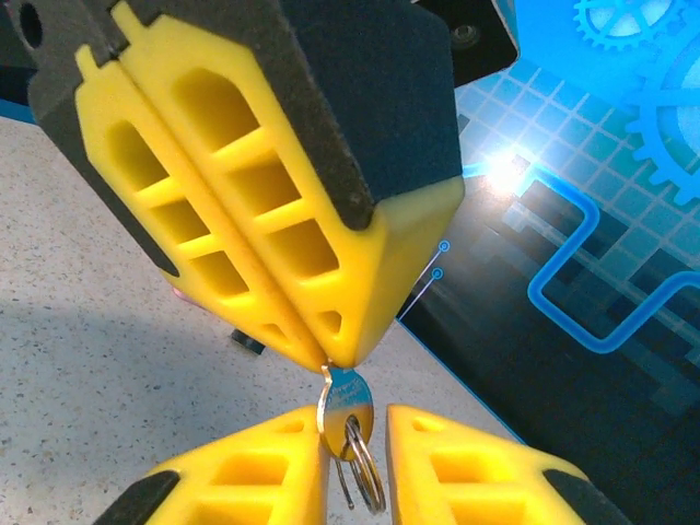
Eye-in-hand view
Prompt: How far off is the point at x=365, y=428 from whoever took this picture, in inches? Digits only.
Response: 3.4

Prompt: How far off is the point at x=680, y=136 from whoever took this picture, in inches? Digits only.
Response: 19.9

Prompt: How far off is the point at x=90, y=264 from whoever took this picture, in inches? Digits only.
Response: 14.1

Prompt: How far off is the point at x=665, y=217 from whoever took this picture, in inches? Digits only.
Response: 20.2

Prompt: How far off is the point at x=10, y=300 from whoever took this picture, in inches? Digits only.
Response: 11.2

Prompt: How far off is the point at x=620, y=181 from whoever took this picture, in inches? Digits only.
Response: 21.2

